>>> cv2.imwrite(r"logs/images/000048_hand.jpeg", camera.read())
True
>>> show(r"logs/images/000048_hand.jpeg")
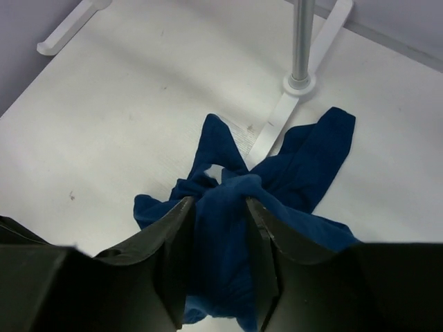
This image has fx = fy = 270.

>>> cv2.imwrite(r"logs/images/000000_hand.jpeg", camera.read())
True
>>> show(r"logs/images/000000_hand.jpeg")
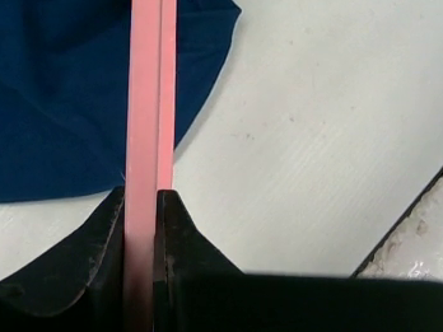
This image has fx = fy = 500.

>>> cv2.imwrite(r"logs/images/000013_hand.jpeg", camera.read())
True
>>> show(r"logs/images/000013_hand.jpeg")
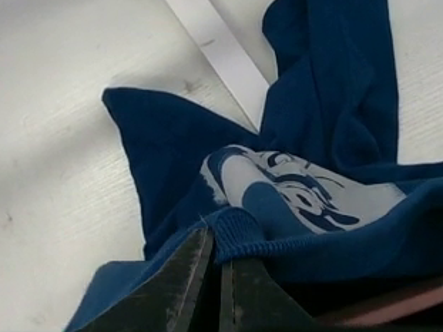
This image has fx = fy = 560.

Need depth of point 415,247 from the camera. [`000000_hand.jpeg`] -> 383 millimetres
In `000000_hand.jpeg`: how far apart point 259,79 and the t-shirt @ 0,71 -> 184 millimetres
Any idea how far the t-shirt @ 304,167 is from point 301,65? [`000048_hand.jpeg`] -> 153 millimetres
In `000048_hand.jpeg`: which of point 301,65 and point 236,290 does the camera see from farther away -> point 301,65
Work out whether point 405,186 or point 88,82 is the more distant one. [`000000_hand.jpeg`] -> point 405,186
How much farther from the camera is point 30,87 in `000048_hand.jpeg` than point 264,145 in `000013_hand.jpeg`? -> 192 millimetres
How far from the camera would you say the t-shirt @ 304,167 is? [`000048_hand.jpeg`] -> 417 millimetres
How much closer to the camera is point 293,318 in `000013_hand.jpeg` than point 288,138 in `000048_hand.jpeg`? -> 362 millimetres
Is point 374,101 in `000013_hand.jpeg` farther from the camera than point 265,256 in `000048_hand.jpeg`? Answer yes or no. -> yes
